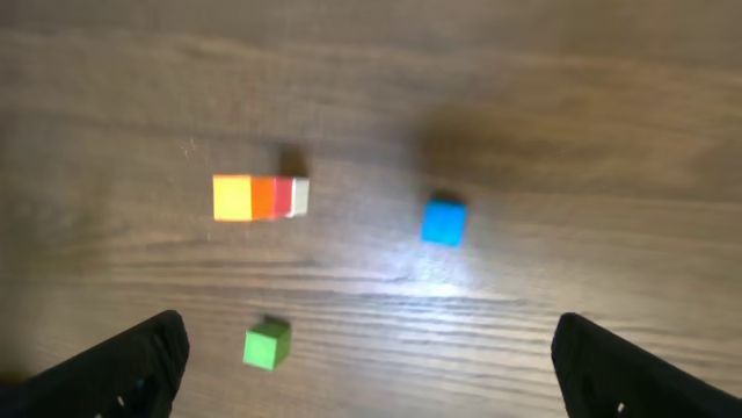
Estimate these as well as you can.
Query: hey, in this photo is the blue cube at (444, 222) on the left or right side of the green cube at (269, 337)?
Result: right
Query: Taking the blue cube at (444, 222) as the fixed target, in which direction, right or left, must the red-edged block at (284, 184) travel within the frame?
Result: right
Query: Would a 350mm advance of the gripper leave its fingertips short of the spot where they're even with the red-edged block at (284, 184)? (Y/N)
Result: N
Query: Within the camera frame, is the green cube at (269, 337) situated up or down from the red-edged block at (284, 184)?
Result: down
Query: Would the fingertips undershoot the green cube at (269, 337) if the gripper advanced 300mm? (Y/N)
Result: N
